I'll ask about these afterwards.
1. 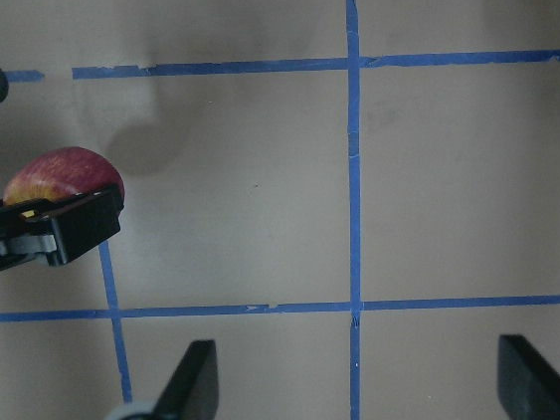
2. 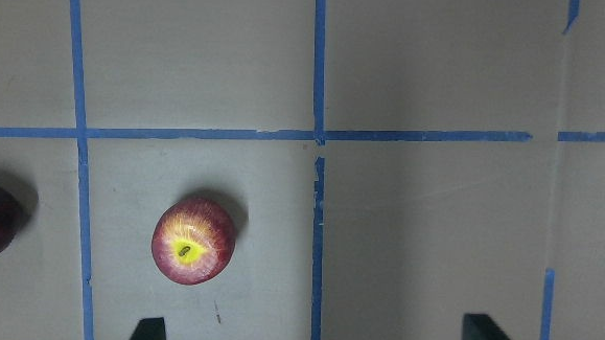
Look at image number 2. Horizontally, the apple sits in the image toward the left.
